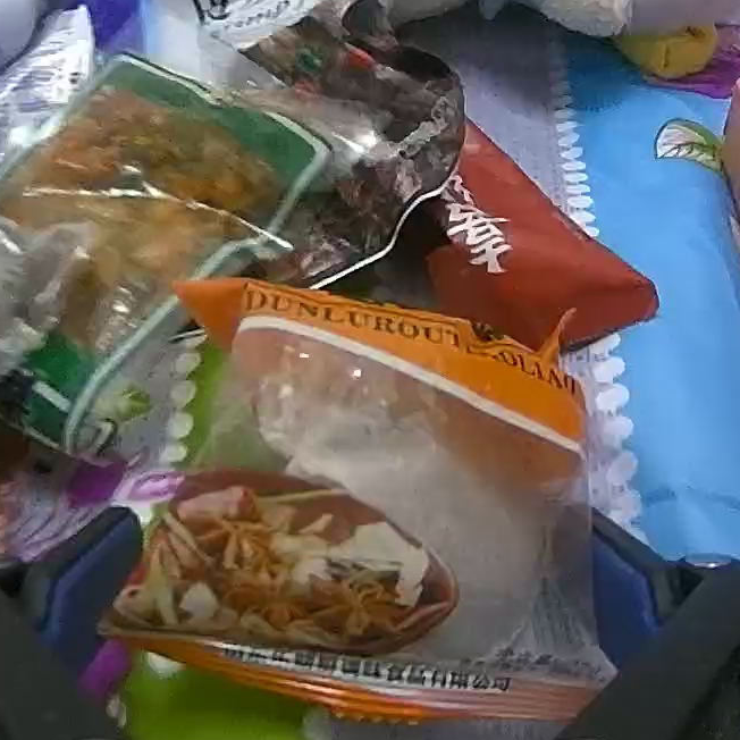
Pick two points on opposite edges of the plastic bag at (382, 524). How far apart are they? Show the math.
Real size ≈ 6.0 cm
Opposite edges: (341, 707), (429, 315)
Size in pixels = √((429 - 341)² + (707 - 315)²) = 402 px
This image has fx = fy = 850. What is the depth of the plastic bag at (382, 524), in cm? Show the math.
Depth = focal length · real size / size in pixels = 850 · 6.0 / 402 = 12.7 cm
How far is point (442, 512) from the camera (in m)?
0.120
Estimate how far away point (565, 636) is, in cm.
11.8
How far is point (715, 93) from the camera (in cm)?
28.5
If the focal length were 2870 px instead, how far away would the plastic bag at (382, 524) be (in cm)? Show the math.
Depth = focal length · real size / size in pixels = 2870 · 6.0 / 402 = 42.8 cm
